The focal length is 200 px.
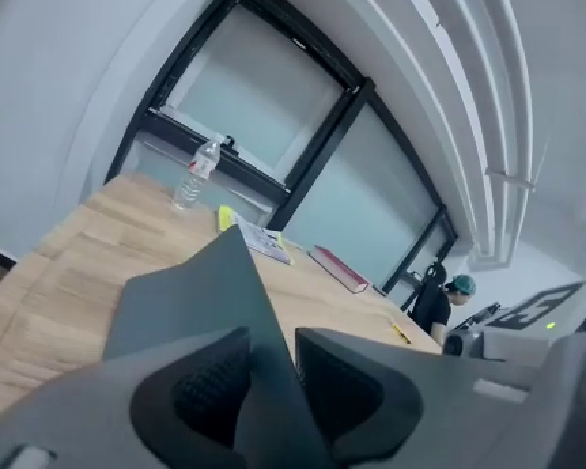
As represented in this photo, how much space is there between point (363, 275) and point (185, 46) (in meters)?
2.213

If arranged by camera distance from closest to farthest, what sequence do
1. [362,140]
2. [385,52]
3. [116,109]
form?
[116,109] < [385,52] < [362,140]

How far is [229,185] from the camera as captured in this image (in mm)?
1081

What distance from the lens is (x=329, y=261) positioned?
90.6 cm

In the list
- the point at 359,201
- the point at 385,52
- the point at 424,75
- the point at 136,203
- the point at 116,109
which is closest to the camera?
the point at 136,203

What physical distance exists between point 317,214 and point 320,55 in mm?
989

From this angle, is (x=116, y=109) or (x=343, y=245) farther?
(x=343, y=245)

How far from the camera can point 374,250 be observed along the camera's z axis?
76.14 inches

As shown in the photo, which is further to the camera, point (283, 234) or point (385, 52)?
point (283, 234)

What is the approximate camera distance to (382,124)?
1346 mm

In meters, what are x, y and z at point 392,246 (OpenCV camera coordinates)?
(1.029, 0.129, 2.039)

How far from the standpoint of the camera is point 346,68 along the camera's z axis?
0.996 m

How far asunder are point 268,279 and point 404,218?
6.182 feet

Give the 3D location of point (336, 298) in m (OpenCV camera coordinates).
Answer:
(0.141, 0.205, 0.643)

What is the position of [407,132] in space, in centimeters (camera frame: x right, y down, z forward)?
(88.3, -77.2, 138.1)

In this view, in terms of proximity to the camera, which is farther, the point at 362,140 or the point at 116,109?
the point at 362,140

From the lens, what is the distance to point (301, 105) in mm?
1055

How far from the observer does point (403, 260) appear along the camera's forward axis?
224.0 cm

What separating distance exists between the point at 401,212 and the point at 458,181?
1.945ft

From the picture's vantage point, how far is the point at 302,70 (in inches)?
37.66

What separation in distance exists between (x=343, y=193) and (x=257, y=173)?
67.8cm

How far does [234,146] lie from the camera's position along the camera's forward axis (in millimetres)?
1010

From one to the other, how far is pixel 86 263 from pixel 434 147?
1.849 m
